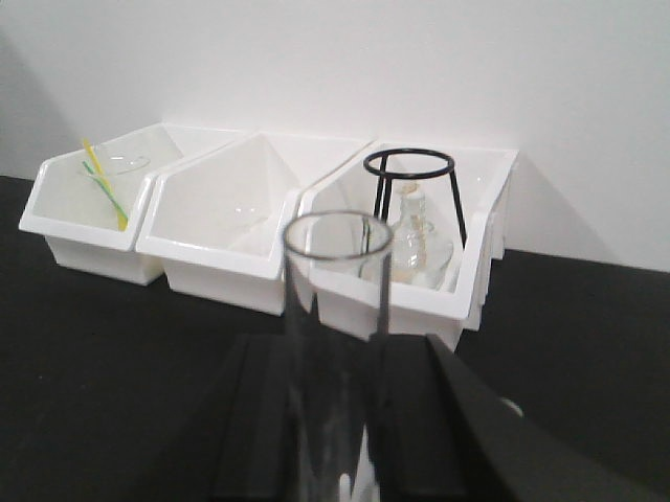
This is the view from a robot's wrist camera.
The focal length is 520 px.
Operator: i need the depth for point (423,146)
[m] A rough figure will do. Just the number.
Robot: 0.58
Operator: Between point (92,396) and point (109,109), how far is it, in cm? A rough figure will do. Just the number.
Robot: 49
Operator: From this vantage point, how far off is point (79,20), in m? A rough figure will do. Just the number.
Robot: 0.71
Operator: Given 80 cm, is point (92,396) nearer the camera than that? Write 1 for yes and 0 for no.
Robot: 1
